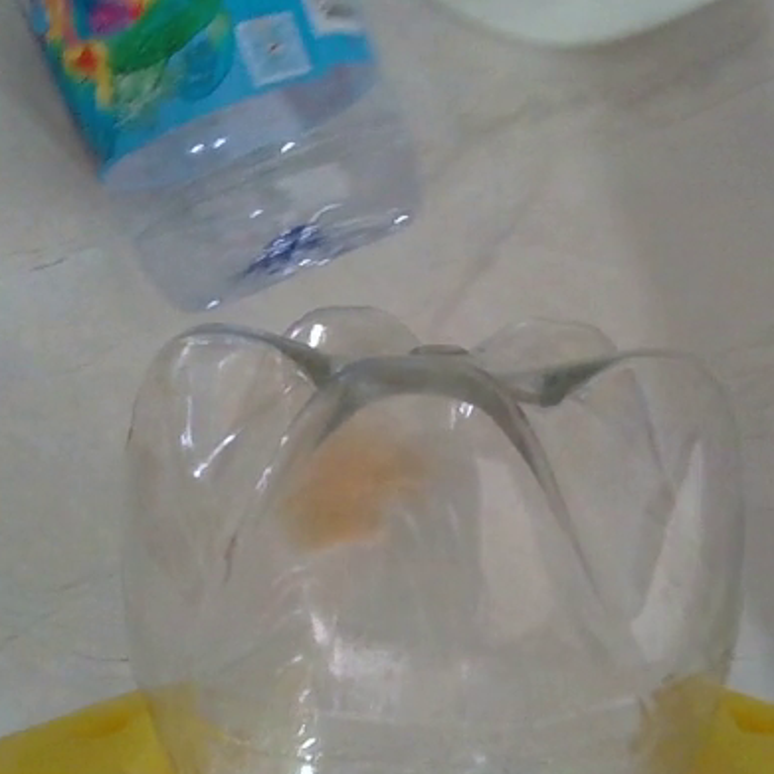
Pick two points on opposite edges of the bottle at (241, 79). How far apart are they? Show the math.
Physical size ≈ 6.4 cm
Opposite edges: (87, 140), (364, 31)
Size in the image = √((364 - 87)² + (140 - 31)²) = 298 px
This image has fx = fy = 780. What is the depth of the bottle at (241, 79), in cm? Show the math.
Depth = focal length · physical size / size in the image = 780 · 6.4 / 298 = 16.8 cm
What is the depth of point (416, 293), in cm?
24.6
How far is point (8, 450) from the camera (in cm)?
19.7
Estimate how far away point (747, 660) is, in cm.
32.0
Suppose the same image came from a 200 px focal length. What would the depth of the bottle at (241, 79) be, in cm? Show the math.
Depth = focal length · physical size / size in the image = 200 · 6.4 / 298 = 4.3 cm
